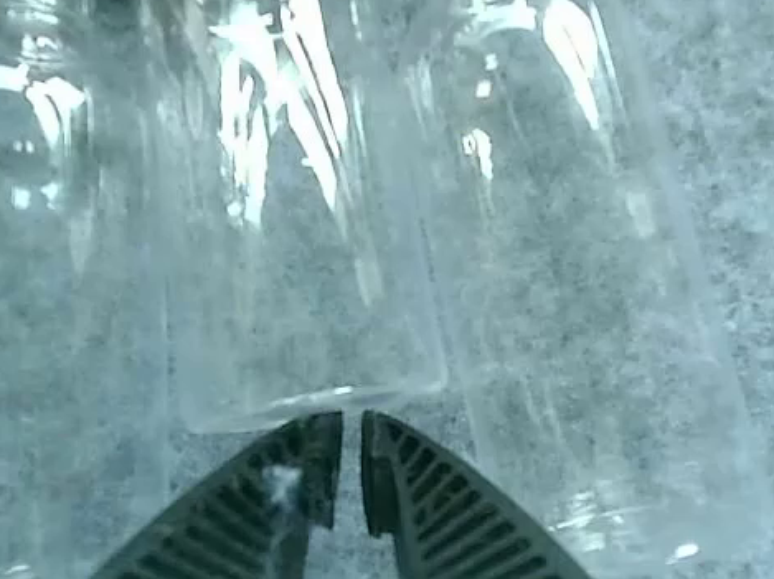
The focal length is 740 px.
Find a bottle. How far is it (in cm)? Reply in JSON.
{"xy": [301, 309], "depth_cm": 14.2}
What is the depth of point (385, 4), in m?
0.154
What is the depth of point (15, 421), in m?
0.138
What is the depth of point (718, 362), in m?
0.141
